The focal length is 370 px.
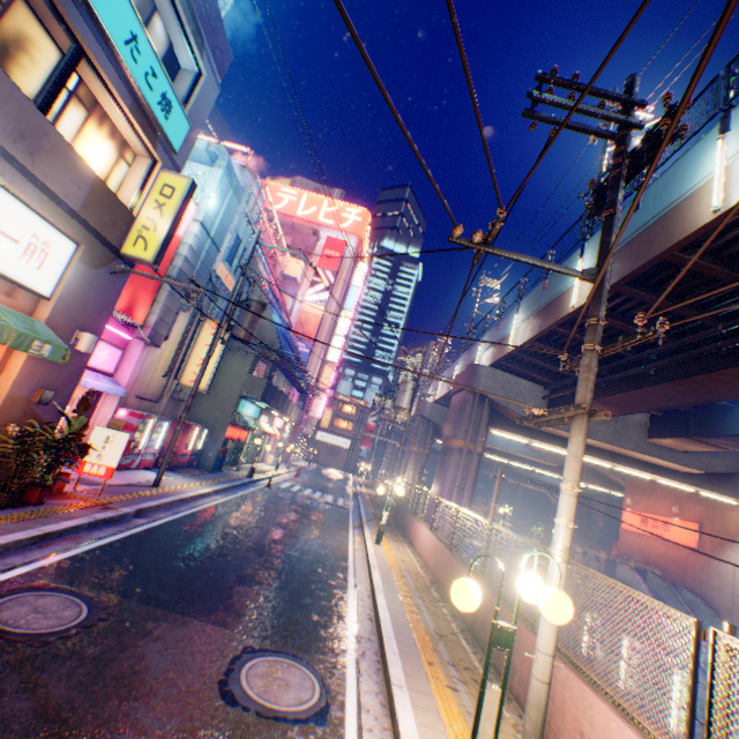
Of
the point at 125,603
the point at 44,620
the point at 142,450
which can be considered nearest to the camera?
the point at 44,620

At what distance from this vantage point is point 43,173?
21.7 ft

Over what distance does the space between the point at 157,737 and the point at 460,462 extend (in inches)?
665

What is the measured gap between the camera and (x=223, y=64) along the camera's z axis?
34.8ft

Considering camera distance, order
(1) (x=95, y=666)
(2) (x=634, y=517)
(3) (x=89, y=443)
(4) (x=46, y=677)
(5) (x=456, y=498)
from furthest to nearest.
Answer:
1. (2) (x=634, y=517)
2. (5) (x=456, y=498)
3. (3) (x=89, y=443)
4. (1) (x=95, y=666)
5. (4) (x=46, y=677)

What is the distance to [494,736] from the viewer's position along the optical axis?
330cm

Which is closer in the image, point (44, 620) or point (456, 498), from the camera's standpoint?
point (44, 620)

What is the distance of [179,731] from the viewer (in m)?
3.61

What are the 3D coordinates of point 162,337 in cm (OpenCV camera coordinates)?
(-780, -119, 1390)

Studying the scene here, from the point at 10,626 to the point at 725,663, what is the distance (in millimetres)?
7329

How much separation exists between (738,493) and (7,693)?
29.4m

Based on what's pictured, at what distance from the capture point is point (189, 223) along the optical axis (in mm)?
13930

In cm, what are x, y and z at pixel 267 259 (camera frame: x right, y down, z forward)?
(-888, -958, 3209)

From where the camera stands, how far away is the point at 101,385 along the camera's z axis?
11969 millimetres

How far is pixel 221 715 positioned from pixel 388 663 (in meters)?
2.57

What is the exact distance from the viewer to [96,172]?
7.78 metres

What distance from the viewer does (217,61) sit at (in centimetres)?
1033

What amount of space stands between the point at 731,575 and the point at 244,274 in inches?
1177

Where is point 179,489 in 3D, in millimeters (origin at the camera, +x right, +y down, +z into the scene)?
(-6627, 4169, 12891)

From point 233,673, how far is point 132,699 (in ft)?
3.93

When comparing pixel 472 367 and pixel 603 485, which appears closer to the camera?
pixel 472 367

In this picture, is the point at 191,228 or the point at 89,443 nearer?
the point at 89,443

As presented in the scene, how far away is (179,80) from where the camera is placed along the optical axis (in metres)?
10.1
